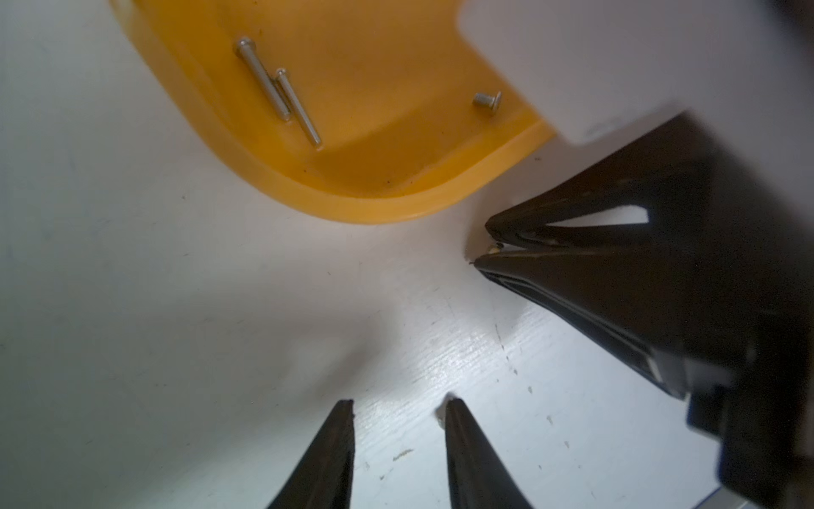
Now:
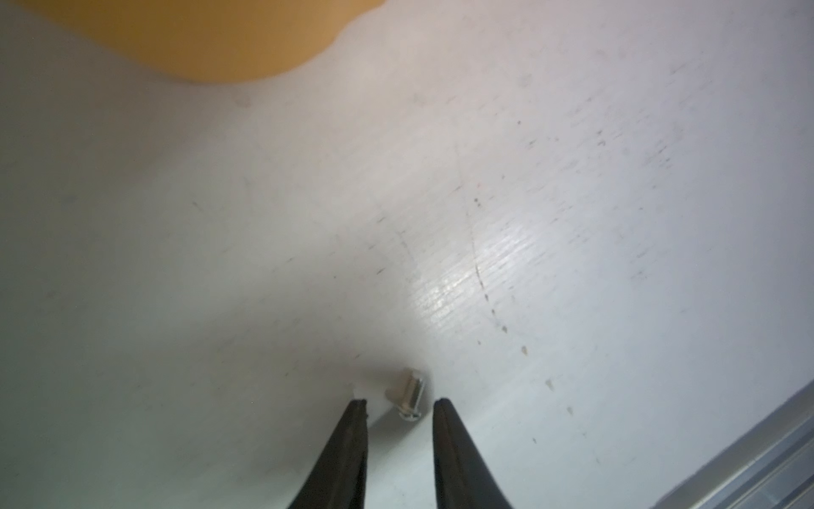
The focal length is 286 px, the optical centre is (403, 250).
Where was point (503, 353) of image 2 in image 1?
[515, 390]
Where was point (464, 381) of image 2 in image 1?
[486, 410]
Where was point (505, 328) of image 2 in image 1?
[516, 371]
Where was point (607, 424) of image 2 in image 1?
[598, 460]
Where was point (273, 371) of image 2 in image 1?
[358, 387]
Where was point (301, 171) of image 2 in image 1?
[391, 258]
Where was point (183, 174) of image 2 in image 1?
[326, 256]
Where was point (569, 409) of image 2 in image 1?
[566, 442]
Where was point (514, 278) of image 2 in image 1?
[522, 335]
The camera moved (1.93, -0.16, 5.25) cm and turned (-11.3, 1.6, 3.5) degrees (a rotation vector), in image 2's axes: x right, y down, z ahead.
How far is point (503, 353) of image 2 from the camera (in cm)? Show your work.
In image 1: (515, 390)
Lens distortion: small, but non-square pixels can throw off triangulation
Estimated depth: about 10.5 cm
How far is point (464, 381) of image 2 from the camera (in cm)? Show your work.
In image 1: (486, 410)
Lens distortion: small, but non-square pixels can throw off triangulation
Estimated depth: about 10.4 cm
